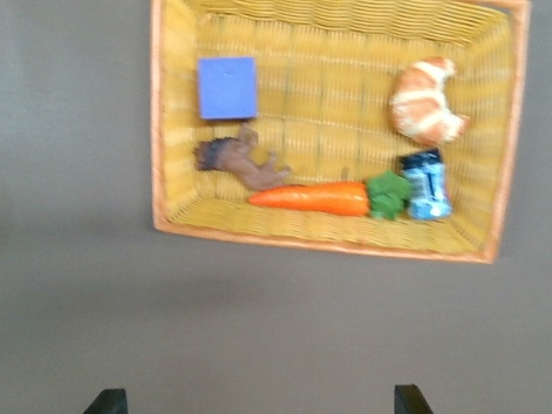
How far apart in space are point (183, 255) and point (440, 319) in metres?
0.34

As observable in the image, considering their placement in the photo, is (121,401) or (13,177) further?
(13,177)

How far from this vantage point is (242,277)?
58.2cm

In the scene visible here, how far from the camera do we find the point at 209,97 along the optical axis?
49.2cm

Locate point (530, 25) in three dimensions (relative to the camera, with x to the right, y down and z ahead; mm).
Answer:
(303, -216, 535)

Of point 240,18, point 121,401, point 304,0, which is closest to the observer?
point 121,401

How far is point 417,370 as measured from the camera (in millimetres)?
592

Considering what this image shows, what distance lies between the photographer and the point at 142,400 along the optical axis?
23.91 inches

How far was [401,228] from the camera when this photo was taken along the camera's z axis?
0.55m

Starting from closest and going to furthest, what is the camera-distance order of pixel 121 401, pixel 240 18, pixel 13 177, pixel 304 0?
pixel 121 401
pixel 304 0
pixel 240 18
pixel 13 177

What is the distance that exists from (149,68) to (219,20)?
0.10 metres

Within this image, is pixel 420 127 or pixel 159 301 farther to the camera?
pixel 159 301

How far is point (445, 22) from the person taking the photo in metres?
0.51

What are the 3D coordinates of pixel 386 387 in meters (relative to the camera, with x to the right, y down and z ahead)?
(0.149, 0.244, 0.596)

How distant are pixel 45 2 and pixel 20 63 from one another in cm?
7.7

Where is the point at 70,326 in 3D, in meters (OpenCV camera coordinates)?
(-0.270, 0.158, 0.598)

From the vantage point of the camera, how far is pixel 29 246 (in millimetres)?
586

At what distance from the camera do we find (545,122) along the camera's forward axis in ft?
1.80

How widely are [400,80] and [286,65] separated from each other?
0.14m

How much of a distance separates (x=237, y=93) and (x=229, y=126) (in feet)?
0.23

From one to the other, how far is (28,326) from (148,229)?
210 mm

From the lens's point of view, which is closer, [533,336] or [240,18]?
[240,18]

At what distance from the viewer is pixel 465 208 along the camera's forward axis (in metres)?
0.55
